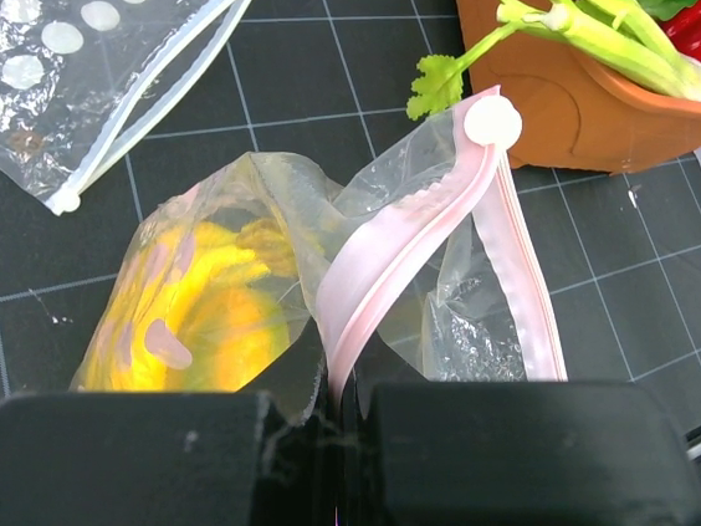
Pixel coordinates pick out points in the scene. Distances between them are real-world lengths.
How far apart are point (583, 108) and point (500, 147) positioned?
294 mm

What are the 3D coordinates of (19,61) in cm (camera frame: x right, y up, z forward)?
(-25.5, 15.5, 36.9)

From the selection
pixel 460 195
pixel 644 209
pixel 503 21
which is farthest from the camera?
pixel 644 209

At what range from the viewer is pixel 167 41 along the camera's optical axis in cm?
35.5

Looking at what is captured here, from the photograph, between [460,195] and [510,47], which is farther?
[510,47]

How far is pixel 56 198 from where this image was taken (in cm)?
35.6

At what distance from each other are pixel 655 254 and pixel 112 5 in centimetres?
60.7

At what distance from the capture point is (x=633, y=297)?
52.4cm

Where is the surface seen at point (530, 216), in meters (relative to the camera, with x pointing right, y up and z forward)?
(0.186, 0.048, 0.504)

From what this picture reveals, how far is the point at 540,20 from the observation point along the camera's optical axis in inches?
10.81

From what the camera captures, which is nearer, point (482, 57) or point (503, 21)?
point (503, 21)

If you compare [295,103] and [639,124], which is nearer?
[639,124]

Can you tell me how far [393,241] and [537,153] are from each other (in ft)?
1.33

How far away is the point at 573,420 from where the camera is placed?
33 mm

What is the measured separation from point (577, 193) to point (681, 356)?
0.687 ft

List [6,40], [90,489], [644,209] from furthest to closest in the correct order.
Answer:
[644,209], [6,40], [90,489]

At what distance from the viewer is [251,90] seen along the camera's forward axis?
0.43 m

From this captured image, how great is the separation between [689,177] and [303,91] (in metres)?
0.50

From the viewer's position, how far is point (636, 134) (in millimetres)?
413

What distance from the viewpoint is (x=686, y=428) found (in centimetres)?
50.3

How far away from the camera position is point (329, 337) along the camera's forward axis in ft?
0.36

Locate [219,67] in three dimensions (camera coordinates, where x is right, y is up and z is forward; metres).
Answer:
(-0.117, 0.174, 0.430)

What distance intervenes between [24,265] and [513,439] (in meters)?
0.39
